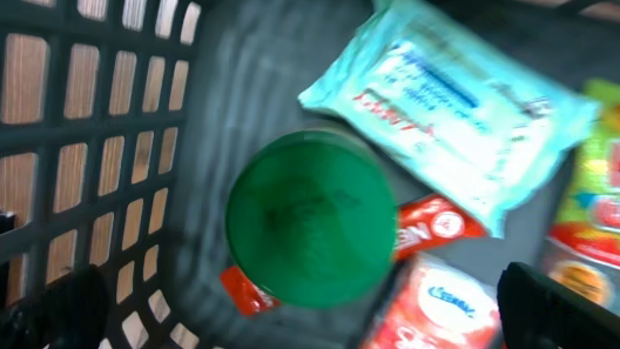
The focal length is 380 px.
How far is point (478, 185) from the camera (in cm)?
18.9
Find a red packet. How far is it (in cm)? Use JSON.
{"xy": [445, 309], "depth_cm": 20.5}
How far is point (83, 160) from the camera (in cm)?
14.4
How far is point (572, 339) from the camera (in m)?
0.07
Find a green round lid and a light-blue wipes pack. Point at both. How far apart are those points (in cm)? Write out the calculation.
Green round lid: pixel (307, 220), depth ≈ 14.1 cm
Light-blue wipes pack: pixel (451, 94), depth ≈ 18.2 cm
Gap in the image plane ≈ 8.7 cm
Depth gap = 18.2 − 14.1 = 4.1 cm
Total distance = √(gap in the image plane² + depth gap²) = √(8.7² + 4.1²) = 9.6 cm
